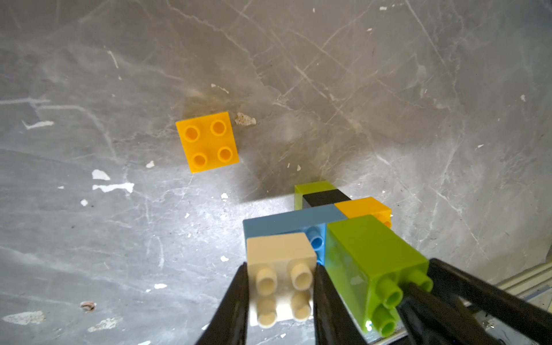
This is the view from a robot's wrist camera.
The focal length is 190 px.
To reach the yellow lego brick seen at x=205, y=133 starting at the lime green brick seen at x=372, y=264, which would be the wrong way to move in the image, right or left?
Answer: right
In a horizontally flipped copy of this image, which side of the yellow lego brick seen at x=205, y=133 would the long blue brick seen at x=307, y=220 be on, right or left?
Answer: left
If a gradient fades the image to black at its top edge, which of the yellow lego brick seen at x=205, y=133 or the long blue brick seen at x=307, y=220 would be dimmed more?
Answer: the yellow lego brick
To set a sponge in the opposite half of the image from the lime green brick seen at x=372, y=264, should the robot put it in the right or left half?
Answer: left
